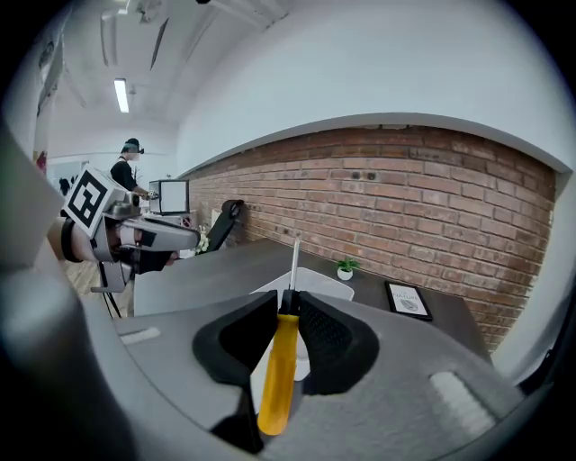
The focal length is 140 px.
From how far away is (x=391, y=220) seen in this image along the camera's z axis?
50.0cm

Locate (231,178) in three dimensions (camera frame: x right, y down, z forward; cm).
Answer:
(-54.3, -46.4, 123.9)

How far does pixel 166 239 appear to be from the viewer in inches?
5.32

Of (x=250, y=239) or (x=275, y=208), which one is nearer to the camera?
(x=275, y=208)

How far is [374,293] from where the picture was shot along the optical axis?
0.43 meters

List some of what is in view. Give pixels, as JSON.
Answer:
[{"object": "yellow handle", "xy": [280, 361]}]

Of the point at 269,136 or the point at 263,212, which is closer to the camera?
the point at 269,136

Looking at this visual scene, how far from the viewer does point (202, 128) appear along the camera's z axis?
1346 mm

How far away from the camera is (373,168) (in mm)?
517

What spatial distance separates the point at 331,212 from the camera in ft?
2.21

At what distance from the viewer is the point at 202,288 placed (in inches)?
15.75

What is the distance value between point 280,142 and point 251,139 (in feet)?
0.62

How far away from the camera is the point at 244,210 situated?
1.15 m

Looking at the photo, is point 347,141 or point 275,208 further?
point 275,208

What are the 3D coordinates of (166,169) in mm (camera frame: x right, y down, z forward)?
(-3363, -1568, 2877)

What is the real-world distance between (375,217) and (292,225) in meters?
0.47

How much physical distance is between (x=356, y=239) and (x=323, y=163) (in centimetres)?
42.1

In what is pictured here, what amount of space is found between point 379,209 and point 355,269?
0.30 meters
